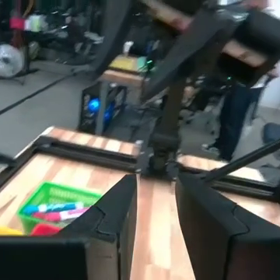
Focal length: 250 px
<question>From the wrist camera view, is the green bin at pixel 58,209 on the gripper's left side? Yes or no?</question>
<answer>Yes</answer>
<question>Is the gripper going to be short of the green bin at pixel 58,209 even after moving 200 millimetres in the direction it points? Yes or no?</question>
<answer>Yes</answer>
